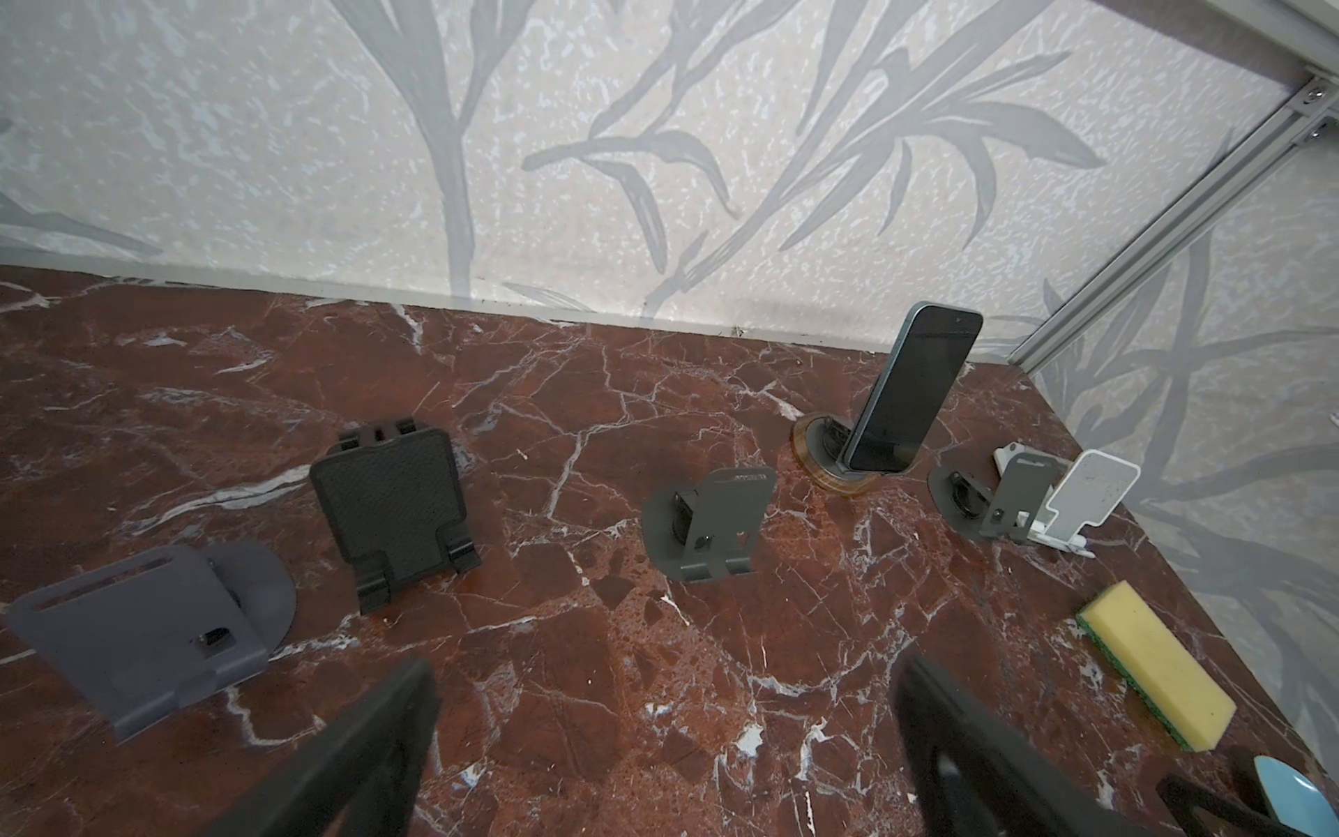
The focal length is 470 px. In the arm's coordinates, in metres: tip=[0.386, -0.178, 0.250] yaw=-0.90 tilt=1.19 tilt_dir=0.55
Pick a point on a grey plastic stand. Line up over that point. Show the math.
Grey plastic stand: at (164, 626)
Going straight down, the gripper lands at: (547, 795)
Error right in the picture ≈ -0.189 m
Error up in the picture ≈ 0.054 m
Picture right, in the arm's axes = (cos(yaw), sin(yaw)) = (cos(-0.90), sin(-0.90)) = (0.622, -0.783)
Picture up, in the arm's axes = (-sin(yaw), cos(yaw)) = (0.783, 0.622)
Move = error right × picture right + error up × picture up = -0.189 × (0.622, -0.783) + 0.054 × (0.783, 0.622) = (-0.075, 0.182) m
Target = tip + move = (0.386, -0.178) + (-0.075, 0.182) = (0.311, 0.004) m
Distance to move = √((-0.075)² + 0.182²) = 0.197 m
Lined up already (within 0.02 m)? 0.197 ≥ 0.02, so no
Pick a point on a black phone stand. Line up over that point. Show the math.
Black phone stand: at (388, 480)
Going straight down, the gripper lands at: (547, 795)
Error right in the picture ≈ -0.116 m
Error up in the picture ≈ 0.128 m
Picture right, in the arm's axes = (cos(yaw), sin(yaw)) = (cos(-0.90), sin(-0.90)) = (0.622, -0.783)
Picture up, in the arm's axes = (-sin(yaw), cos(yaw)) = (0.783, 0.622)
Move = error right × picture right + error up × picture up = -0.116 × (0.622, -0.783) + 0.128 × (0.783, 0.622) = (0.028, 0.170) m
Target = tip + move = (0.386, -0.178) + (0.028, 0.170) = (0.414, -0.008) m
Distance to move = √(0.028² + 0.170²) = 0.172 m
Lined up already (within 0.02 m)? 0.172 ≥ 0.02, so no
